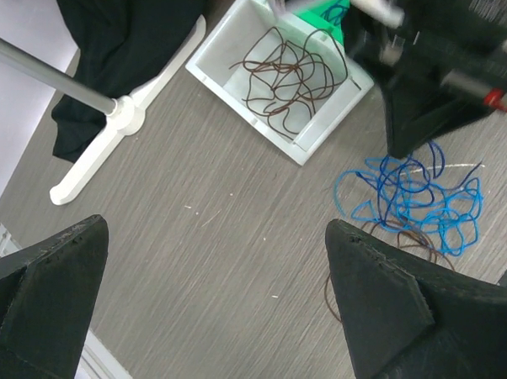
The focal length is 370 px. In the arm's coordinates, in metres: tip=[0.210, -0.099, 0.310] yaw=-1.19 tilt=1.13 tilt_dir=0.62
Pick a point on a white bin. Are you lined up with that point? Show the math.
White bin: at (249, 19)
Going straight down, the gripper lands at: (337, 241)
Error right in the image ≈ -0.078 m
Error up in the image ≈ 0.269 m
Image right, in the arm's axes = (cos(yaw), sin(yaw)) = (cos(-1.19), sin(-1.19)) = (0.372, -0.928)
Image up, in the arm's axes = (-sin(yaw), cos(yaw)) = (0.928, 0.372)
Move = error right × image right + error up × image up = -0.078 × (0.372, -0.928) + 0.269 × (0.928, 0.372) = (0.221, 0.172) m
Target = tip + move = (0.210, -0.099) + (0.221, 0.172) = (0.431, 0.073) m
Length of the move = √(0.221² + 0.172²) = 0.280 m
Lined up (within 0.02 m)? 0.280 ≥ 0.02, so no
